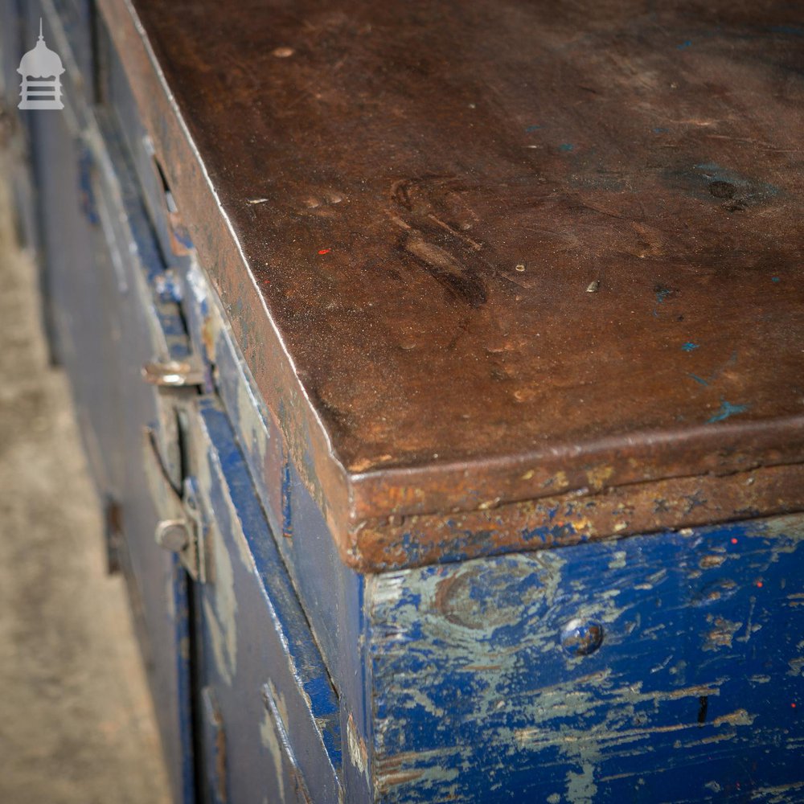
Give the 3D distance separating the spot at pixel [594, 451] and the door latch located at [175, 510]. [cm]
~36.8 centimetres
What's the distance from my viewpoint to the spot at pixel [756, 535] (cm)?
Depth: 61.5 centimetres.
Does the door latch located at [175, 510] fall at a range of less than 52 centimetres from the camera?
No.
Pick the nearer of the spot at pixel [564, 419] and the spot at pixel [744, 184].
Going with the spot at pixel [564, 419].
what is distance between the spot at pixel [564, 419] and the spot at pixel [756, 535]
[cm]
They're about 9.1 centimetres apart.
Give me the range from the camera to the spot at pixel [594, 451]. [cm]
57.7 centimetres from the camera.
